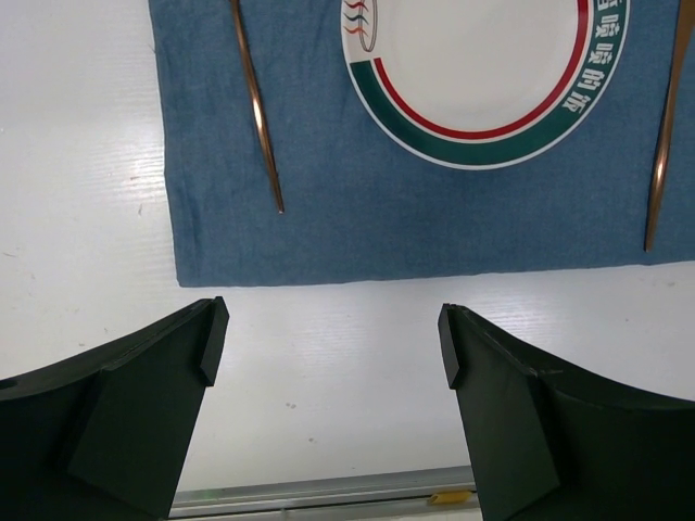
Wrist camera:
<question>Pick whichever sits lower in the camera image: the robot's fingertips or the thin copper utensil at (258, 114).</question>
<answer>The robot's fingertips</answer>
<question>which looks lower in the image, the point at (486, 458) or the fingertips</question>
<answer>The point at (486, 458)</answer>
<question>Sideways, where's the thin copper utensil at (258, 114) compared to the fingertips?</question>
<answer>Left 2.5 in</answer>
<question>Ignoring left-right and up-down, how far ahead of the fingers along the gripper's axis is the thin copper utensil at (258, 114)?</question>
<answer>8.2 in</answer>
